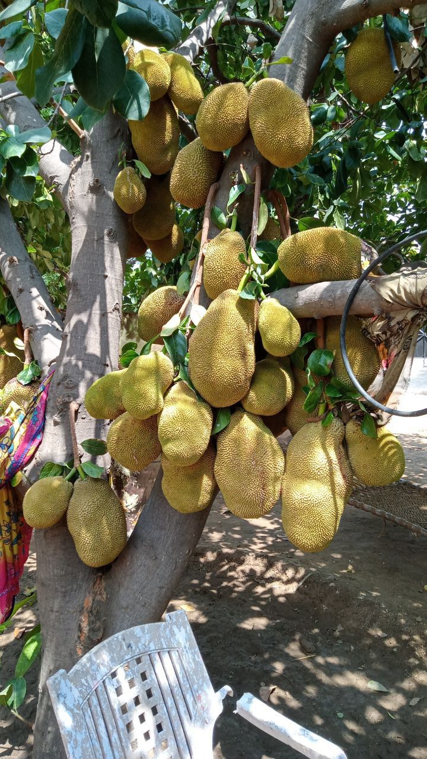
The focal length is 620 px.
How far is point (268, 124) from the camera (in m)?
1.931
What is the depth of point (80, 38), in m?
1.320
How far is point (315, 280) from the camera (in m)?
1.950
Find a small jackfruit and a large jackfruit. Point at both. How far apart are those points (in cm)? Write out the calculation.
Small jackfruit: pixel (223, 349), depth ~ 188.0 cm
Large jackfruit: pixel (315, 485), depth ~ 187.3 cm
Offset across the image ~ 49.7 cm
Depth offset = 188.0 - 187.3 = 0.7 cm
Distance = sqrt(offset across the image**2 + depth offset**2) = sqrt(49.7**2 + 0.7**2) = 49.7 cm
